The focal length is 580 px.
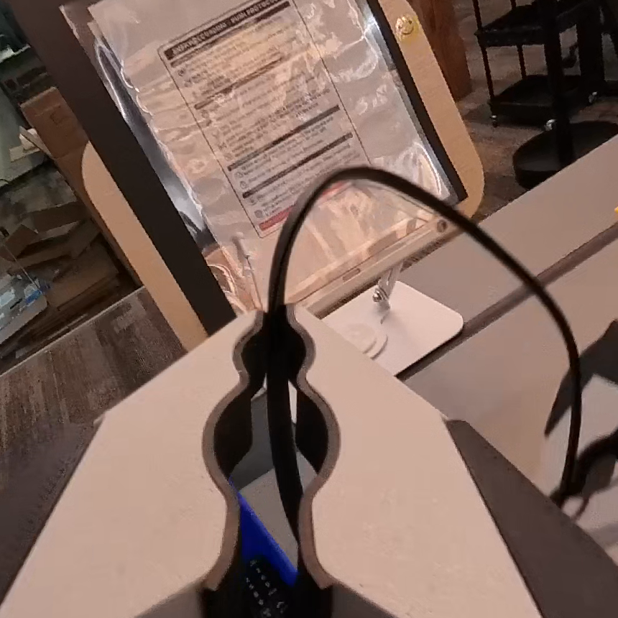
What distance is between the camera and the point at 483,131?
2875 millimetres

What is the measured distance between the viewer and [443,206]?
0.27m

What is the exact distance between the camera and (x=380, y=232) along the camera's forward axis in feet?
1.85

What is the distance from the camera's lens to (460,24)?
4320mm

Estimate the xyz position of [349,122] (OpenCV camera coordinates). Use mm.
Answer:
(35, -168, 554)

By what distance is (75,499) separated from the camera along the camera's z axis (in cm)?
7.8

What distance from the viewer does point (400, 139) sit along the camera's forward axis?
0.57 metres

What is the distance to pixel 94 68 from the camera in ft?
1.62

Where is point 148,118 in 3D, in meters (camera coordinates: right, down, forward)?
(-0.138, -0.159, 0.503)

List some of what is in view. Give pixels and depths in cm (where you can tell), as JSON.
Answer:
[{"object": "long black cable tie", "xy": [524, 280]}, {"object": "sign stand", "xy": [262, 94], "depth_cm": 52.8}]

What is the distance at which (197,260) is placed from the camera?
52.0cm
